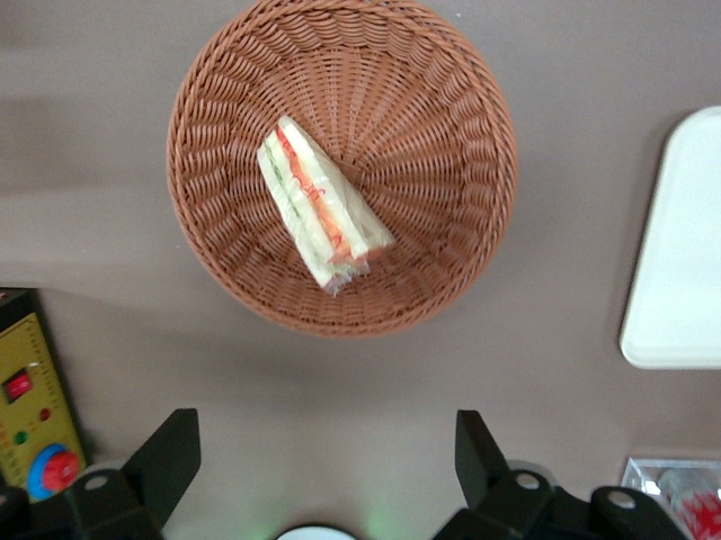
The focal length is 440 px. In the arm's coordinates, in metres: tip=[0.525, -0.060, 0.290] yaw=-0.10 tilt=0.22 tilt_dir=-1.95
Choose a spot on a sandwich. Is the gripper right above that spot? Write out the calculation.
Sandwich: at (321, 205)
Spot straight below the gripper: (358, 263)
Gap right in the picture ≈ -0.029 m
Gap up in the picture ≈ 0.036 m
Picture right, in the arm's axes = (cos(yaw), sin(yaw)) = (cos(-0.10), sin(-0.10)) = (0.995, -0.100)
Picture up, in the arm's axes = (-sin(yaw), cos(yaw)) = (0.100, 0.995)
Move = gap right × picture right + gap up × picture up = -0.029 × (0.995, -0.100) + 0.036 × (0.100, 0.995) = (-0.025, 0.039) m
Target = tip + move = (0.525, -0.060) + (-0.025, 0.039) = (0.500, -0.021) m
Distance to move = √((-0.025)² + 0.039²) = 0.046 m
Lined up (within 0.02 m)? 0.046 ≥ 0.02, so no
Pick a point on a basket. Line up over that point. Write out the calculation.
Basket: at (451, 90)
Spot straight below the gripper: (358, 263)
Gap right in the picture ≈ 0.072 m
Gap up in the picture ≈ 0.117 m
Picture right, in the arm's axes = (cos(yaw), sin(yaw)) = (cos(-0.10), sin(-0.10)) = (0.995, -0.100)
Picture up, in the arm's axes = (-sin(yaw), cos(yaw)) = (0.100, 0.995)
Move = gap right × picture right + gap up × picture up = 0.072 × (0.995, -0.100) + 0.117 × (0.100, 0.995) = (0.083, 0.109) m
Target = tip + move = (0.525, -0.060) + (0.083, 0.109) = (0.608, 0.049) m
Distance to move = √(0.083² + 0.109²) = 0.137 m
Lined up to begin with (within 0.02 m)? 0.137 ≥ 0.02, so no
